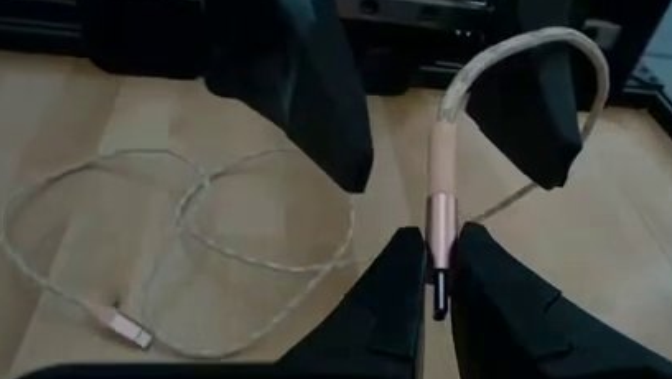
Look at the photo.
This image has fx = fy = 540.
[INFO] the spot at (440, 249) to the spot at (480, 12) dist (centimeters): 10.7
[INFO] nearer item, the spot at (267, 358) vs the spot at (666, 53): spot at (267, 358)
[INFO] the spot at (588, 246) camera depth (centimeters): 38.4
